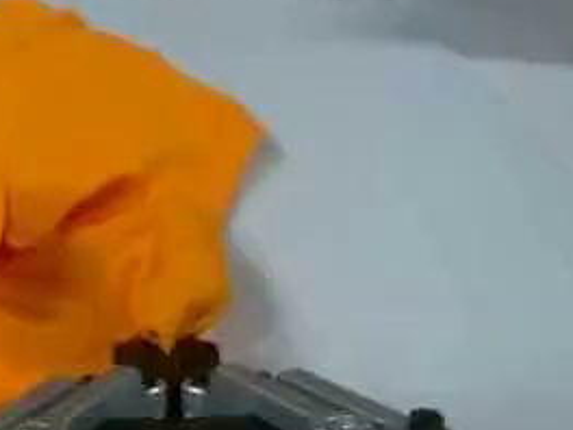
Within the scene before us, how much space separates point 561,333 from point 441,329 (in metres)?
0.038

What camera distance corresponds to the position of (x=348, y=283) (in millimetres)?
243

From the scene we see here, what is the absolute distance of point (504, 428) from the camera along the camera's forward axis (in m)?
0.207

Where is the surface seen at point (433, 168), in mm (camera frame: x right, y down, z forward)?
(58, -19, 309)

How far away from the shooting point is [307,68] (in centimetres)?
37.7

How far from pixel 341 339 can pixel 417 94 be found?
0.587 ft

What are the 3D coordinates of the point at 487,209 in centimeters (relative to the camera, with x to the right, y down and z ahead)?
(7.4, -0.2, 29.1)

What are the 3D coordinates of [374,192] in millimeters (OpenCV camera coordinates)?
(32, -9, 289)

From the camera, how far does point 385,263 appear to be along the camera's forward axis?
0.253m

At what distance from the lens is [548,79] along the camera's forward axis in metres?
0.403

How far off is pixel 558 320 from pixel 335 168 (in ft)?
0.323

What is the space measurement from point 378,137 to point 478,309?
0.105 metres

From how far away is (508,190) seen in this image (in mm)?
303

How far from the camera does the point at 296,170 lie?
0.961 feet

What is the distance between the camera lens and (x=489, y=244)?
272mm

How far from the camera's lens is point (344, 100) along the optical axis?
1.145ft
